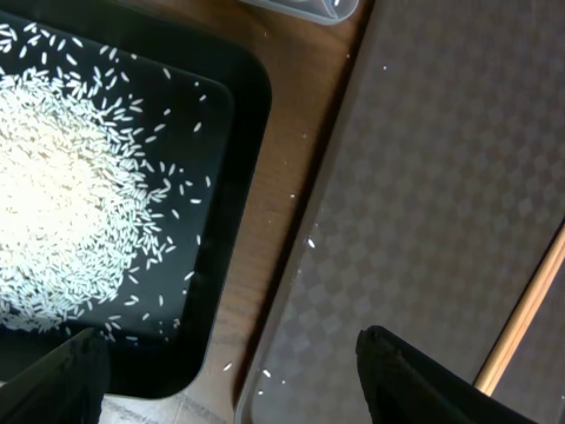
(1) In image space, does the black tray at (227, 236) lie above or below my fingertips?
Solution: Above.
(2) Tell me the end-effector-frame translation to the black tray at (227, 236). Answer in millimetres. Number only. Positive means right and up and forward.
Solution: (-1, -35, +117)
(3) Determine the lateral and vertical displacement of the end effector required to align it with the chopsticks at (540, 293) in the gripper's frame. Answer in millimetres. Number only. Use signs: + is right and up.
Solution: (+246, -117)
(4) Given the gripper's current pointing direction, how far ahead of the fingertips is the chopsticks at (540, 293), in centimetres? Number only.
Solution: 17.0
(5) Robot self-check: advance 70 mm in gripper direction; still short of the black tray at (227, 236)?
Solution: Yep.
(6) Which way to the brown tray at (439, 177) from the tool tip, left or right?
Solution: right
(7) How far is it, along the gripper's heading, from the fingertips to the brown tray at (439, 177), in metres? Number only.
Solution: 0.180
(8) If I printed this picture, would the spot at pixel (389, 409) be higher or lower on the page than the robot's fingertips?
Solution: Lower.
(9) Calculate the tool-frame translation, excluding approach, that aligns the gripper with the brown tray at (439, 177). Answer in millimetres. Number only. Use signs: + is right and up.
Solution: (+147, -23)
